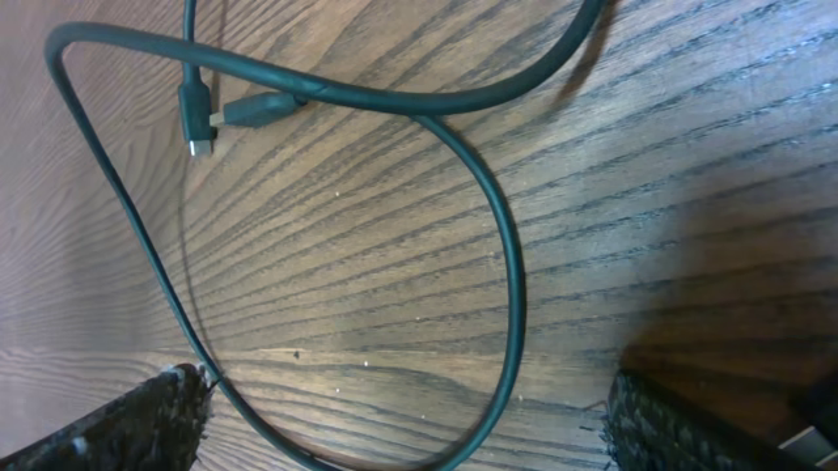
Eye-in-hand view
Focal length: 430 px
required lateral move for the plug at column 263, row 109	Left
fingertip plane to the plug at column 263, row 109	84 mm
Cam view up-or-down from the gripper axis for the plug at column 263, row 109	Up
